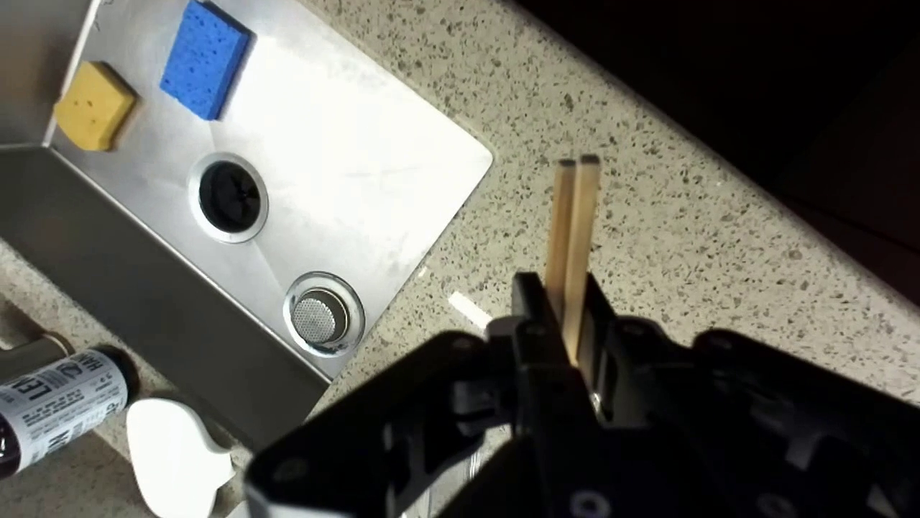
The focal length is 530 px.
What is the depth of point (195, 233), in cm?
67.5
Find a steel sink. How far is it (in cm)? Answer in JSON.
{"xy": [345, 144], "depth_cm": 59.2}
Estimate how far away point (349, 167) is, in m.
0.60
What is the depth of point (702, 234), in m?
0.37
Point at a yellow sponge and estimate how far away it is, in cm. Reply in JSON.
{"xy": [93, 106], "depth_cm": 64.2}
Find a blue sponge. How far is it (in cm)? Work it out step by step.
Pixel: (205, 61)
Edge pixels: (171, 49), (238, 72)
Apparent span = √((238 − 171)² + (72 − 49)²) = 71 px
Real span ≈ 8.2 cm
Distance = focal length × real span ÷ apparent span = 530 × 8.2 ÷ 71 = 61.2 cm
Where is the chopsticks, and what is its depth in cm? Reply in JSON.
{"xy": [579, 241], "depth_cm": 15.0}
